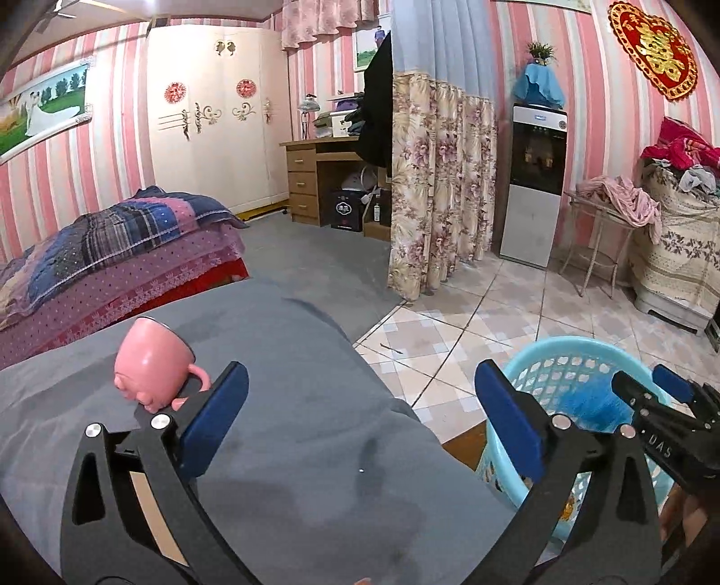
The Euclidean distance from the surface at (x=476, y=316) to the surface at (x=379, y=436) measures 42.1 inches.
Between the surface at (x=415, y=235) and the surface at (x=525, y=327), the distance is 24.9 inches.
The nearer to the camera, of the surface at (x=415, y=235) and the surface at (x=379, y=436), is the surface at (x=379, y=436).
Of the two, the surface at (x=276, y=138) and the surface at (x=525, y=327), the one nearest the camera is the surface at (x=525, y=327).
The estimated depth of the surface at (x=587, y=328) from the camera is 39.0 inches.
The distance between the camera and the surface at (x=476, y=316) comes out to 45.0 inches.
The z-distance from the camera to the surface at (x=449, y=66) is 32.4 inches.
